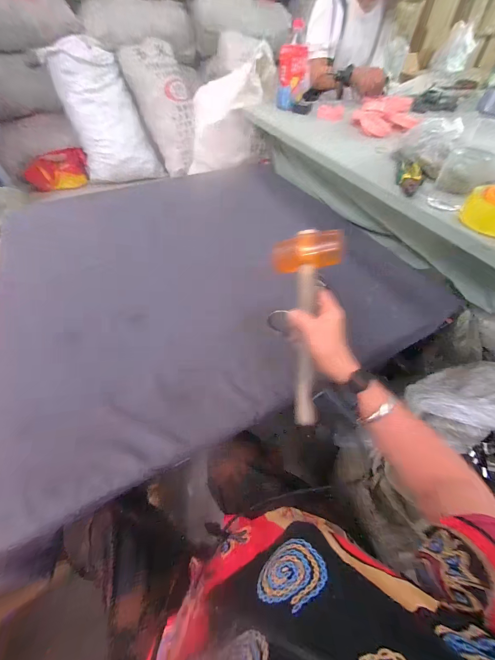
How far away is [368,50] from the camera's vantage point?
3.671ft

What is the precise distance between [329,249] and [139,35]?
2728mm

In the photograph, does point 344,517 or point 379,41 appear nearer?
point 344,517

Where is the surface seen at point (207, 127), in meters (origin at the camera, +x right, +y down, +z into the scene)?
(-0.172, -0.873, 1.074)

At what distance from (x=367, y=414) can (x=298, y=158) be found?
102.5 cm

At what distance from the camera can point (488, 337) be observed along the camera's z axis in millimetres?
626

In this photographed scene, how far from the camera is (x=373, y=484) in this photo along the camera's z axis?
1.407 ft

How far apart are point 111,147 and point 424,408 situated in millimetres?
2404

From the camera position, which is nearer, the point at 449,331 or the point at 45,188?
the point at 449,331

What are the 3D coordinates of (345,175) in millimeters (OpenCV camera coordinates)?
(261, -406, 651)

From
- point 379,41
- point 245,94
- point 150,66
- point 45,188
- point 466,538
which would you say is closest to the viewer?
point 466,538

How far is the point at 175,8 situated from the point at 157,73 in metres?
0.62

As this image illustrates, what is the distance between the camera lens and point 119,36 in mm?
1825

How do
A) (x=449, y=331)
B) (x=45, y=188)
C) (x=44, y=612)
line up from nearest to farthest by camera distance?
1. (x=44, y=612)
2. (x=449, y=331)
3. (x=45, y=188)

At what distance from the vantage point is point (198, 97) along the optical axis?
39.96 inches

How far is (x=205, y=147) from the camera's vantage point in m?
1.12

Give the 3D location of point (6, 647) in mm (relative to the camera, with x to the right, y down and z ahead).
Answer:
(-325, 430, 334)

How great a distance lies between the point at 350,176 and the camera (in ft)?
2.10

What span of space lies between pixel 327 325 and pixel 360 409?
0.421ft

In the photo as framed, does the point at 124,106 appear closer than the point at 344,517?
No

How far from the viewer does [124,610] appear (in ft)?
1.15

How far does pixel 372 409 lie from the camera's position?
13.47 inches

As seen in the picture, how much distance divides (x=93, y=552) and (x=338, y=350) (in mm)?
482
